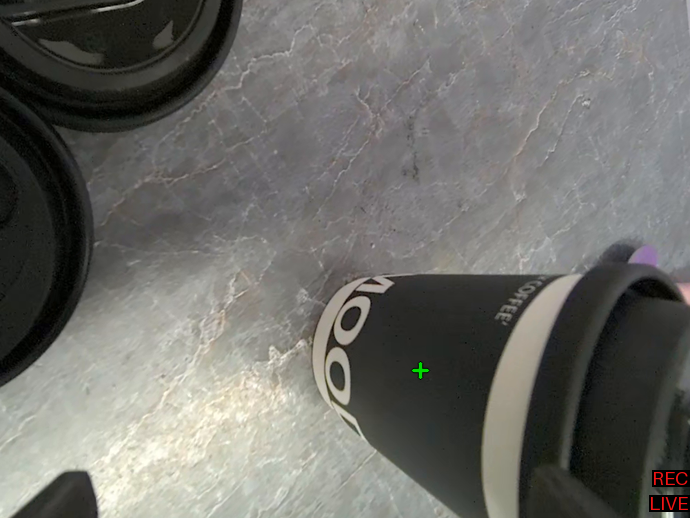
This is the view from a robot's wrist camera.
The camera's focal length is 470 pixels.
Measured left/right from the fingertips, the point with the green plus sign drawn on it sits 4 cm to the right.
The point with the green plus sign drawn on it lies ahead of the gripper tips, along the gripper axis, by 5 cm.
